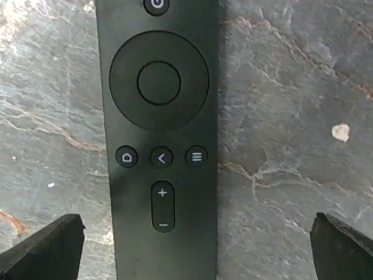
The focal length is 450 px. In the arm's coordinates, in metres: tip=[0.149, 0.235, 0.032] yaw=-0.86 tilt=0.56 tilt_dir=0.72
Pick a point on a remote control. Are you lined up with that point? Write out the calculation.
Remote control: pixel (159, 122)
Spot straight below the gripper: (194, 210)
Error right in the image ~ -0.011 m
Error up in the image ~ 0.032 m
Image right, in the arm's axes = (cos(yaw), sin(yaw)) = (cos(-0.86), sin(-0.86)) = (0.652, -0.758)
Image up, in the arm's axes = (-sin(yaw), cos(yaw)) = (0.758, 0.652)
Move = error right * image right + error up * image up = -0.011 * (0.652, -0.758) + 0.032 * (0.758, 0.652) = (0.017, 0.029) m
Goal = tip + move = (0.149, 0.235) + (0.017, 0.029) = (0.166, 0.264) m
Length of the move = sqrt(0.017**2 + 0.029**2) = 0.034 m
Lined up (within 0.02 m)? 0.034 >= 0.02, so no
